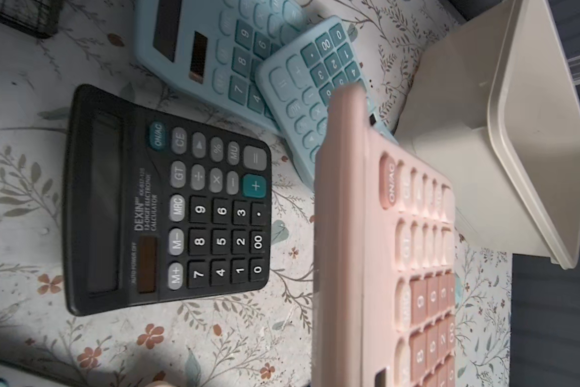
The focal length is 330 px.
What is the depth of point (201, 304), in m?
0.26
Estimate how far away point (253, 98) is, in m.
0.27
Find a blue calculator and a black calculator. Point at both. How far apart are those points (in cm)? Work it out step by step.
Blue calculator: at (217, 16), depth ≈ 24.6 cm
Black calculator: at (168, 181), depth ≈ 22.2 cm
Offset in the image plane ≈ 12.0 cm
Depth offset = 24.6 − 22.2 = 2.4 cm
Straight-line distance = √(offset in the image plane² + depth offset²) = √(12.0² + 2.4²) = 12.2 cm
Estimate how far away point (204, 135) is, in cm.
24.2
